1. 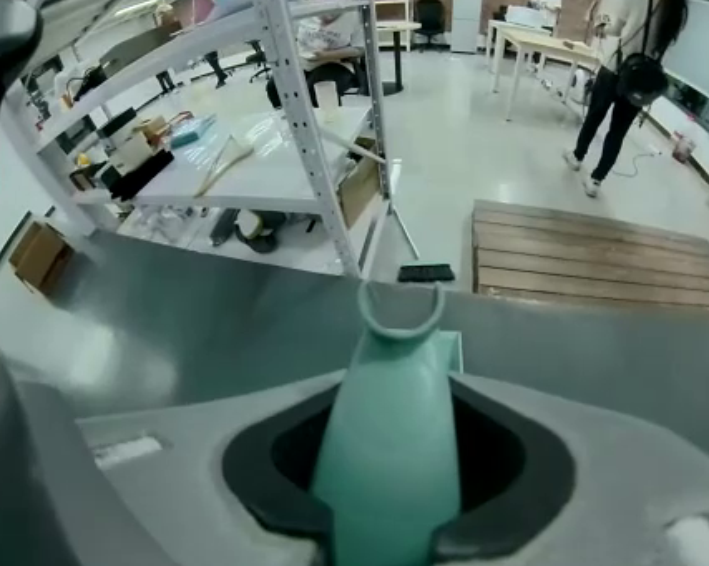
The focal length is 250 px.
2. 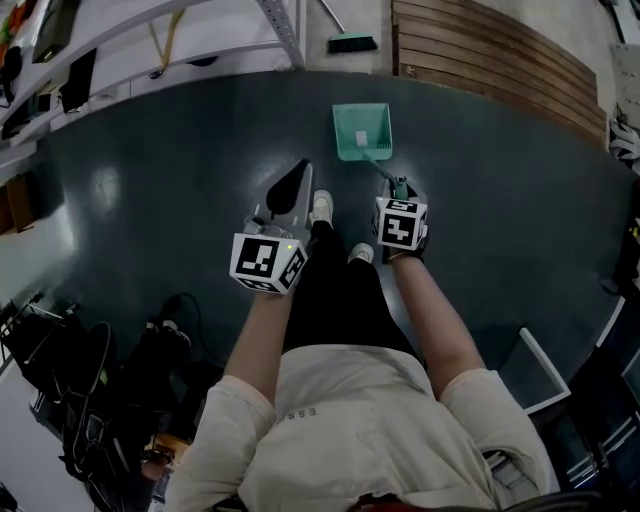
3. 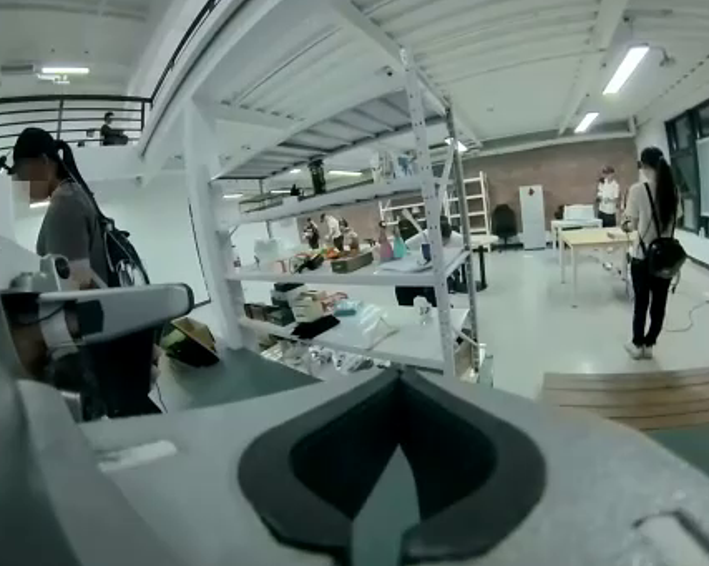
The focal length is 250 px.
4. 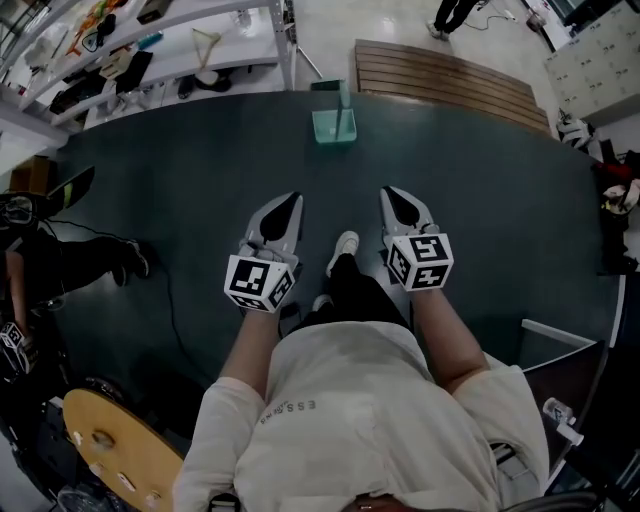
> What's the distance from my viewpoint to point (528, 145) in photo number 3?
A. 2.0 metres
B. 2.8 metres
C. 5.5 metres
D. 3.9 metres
D
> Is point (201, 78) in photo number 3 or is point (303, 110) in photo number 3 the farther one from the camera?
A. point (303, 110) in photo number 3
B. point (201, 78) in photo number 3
A
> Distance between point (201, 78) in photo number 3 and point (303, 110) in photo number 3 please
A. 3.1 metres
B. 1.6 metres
B
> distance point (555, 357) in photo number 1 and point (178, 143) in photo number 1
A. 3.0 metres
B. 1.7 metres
B
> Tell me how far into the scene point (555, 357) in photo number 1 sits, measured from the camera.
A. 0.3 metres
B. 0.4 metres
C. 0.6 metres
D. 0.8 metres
C
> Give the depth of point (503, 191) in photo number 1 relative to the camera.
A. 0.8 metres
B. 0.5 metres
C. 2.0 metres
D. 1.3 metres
D
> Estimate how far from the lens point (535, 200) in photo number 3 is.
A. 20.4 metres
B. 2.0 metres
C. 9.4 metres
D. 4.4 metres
D
